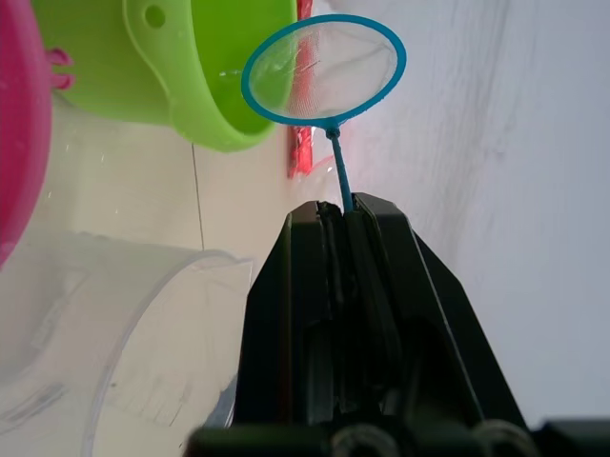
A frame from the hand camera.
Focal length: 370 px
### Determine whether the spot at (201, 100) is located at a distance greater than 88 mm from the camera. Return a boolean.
True

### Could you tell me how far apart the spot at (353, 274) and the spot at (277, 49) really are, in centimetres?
14.0 cm

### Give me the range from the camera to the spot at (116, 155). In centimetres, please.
22.3 cm

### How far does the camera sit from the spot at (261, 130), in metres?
0.199 m

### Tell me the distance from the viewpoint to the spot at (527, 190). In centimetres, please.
60.4 cm

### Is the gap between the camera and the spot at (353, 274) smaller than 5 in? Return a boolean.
True

